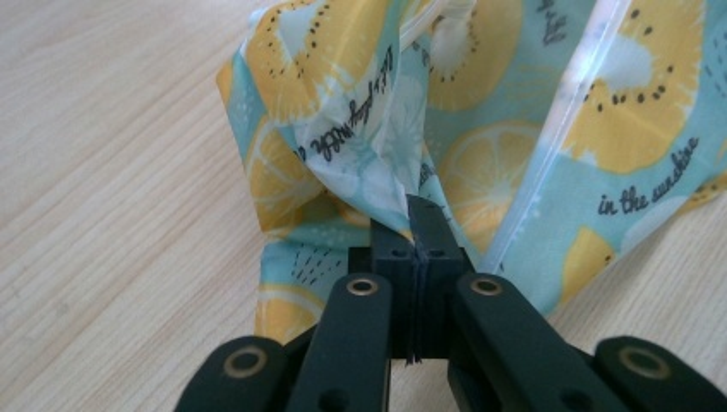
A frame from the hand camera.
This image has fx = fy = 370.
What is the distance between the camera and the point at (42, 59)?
Around 22.5 centimetres.
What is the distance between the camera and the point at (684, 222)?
Around 13.6 centimetres.
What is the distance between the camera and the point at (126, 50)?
Around 21.8 centimetres.
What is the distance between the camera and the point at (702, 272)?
Around 12.9 centimetres.
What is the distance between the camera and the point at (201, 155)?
Around 17.7 centimetres.
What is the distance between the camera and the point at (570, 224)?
Around 9.6 centimetres.
